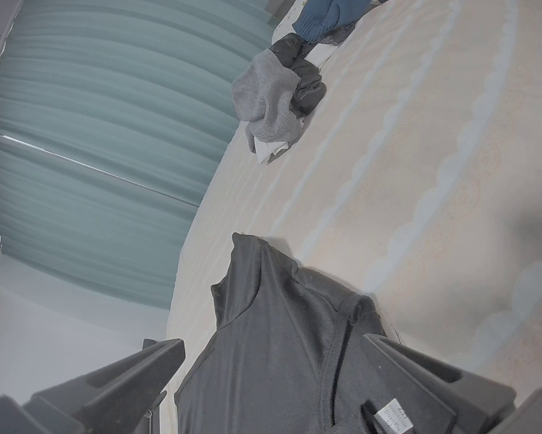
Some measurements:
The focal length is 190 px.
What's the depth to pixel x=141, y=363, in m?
0.051 metres
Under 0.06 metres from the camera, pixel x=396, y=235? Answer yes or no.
no
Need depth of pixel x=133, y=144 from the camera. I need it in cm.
132.1 centimetres
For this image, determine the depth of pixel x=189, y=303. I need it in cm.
61.8 centimetres
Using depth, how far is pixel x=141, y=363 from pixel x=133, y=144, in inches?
69.5 inches
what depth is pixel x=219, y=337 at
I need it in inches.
10.6 inches
